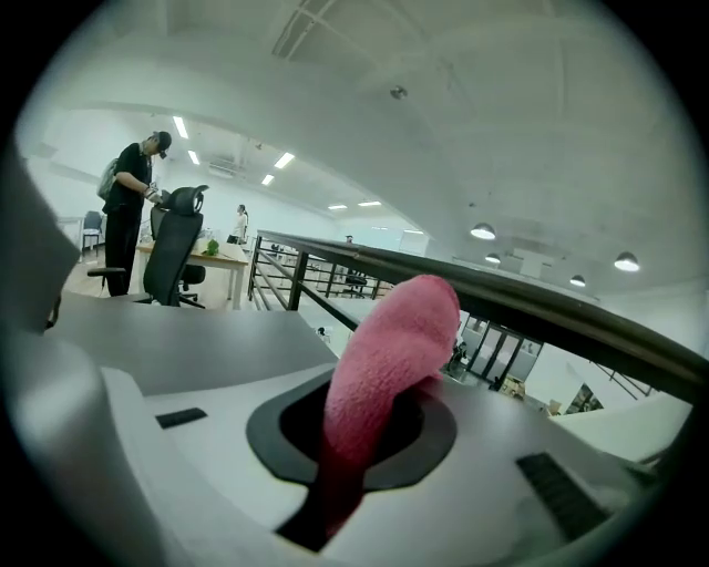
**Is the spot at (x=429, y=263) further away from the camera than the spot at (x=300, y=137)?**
Nope.

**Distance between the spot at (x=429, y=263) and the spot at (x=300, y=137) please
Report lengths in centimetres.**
247 cm or so.

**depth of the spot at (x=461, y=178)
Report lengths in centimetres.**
The spot at (x=461, y=178) sits about 303 cm away.

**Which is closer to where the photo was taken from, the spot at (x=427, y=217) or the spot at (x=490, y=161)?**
The nearer one is the spot at (x=490, y=161).

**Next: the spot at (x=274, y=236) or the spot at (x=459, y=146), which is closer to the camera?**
It's the spot at (x=274, y=236).

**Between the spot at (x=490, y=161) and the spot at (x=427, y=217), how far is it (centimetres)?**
It comes to 189 cm.

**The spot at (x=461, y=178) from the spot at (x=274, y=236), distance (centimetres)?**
Close to 402 cm.

